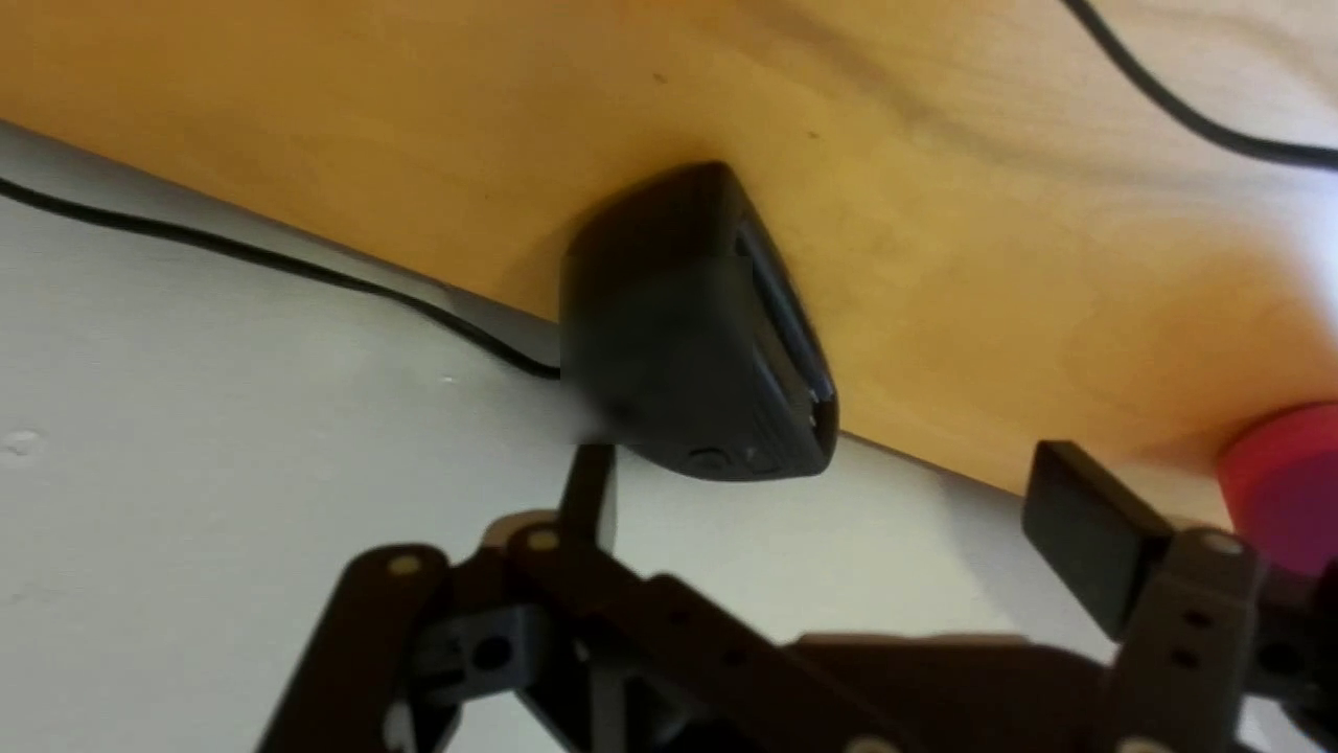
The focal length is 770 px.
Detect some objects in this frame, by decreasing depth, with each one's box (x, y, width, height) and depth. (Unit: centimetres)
red round object: [1218, 404, 120, 170]; 25.5 cm
black plastic device: [560, 162, 278, 319]; 18.7 cm
black cable: [1062, 0, 276, 170]; 15.3 cm

